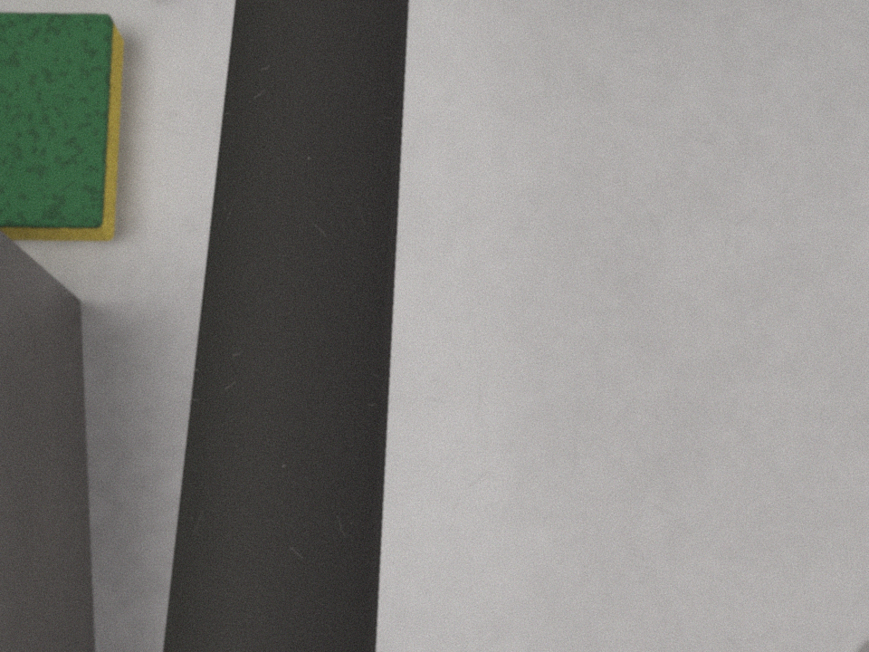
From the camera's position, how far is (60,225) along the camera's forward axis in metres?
0.700

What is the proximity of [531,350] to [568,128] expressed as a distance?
0.379ft

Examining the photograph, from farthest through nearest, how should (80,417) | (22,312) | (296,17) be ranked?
(80,417) → (22,312) → (296,17)

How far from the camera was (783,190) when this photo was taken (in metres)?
0.738

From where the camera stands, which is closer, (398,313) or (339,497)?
(339,497)

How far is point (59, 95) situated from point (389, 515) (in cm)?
25.7

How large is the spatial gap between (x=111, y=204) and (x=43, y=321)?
0.097 metres

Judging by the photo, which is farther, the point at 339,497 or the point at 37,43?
the point at 37,43

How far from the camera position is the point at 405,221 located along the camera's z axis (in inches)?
28.87

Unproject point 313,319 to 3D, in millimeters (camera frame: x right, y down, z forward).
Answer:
(-26, -1, 316)

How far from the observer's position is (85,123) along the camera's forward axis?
0.708m

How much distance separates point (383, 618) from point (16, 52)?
12.78 inches

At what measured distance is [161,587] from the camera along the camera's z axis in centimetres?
70.0

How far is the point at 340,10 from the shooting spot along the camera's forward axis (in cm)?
35.0

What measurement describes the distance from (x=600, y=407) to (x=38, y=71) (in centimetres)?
31.7

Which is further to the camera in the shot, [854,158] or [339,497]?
[854,158]

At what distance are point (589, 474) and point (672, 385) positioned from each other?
6.0cm

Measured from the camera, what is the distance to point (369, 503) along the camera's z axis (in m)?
0.310

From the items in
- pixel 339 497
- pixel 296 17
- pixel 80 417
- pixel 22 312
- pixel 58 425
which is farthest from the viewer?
pixel 80 417

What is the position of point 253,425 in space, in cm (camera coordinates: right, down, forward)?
(-3.8, 2.1, 30.5)

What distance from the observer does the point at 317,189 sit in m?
0.329

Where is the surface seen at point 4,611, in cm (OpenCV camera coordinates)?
(-16.0, 10.6, 54.9)

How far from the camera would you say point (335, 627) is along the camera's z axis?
0.961 ft
